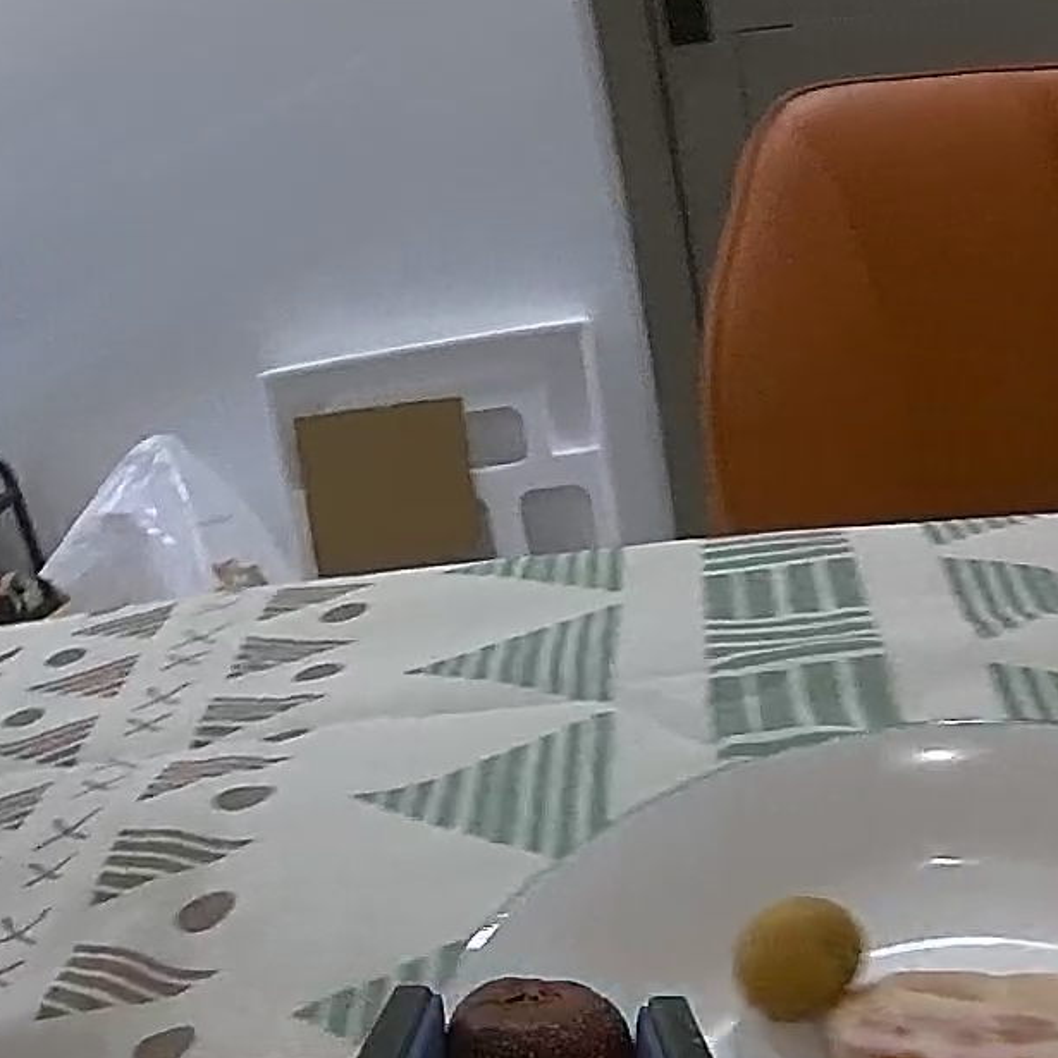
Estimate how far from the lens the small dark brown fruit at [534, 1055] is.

Approx. 12.6cm.

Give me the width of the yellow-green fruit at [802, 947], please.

Approx. 2.8cm.

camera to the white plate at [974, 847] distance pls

Approx. 28.0cm.

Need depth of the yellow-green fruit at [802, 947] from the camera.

Approx. 25.8cm.

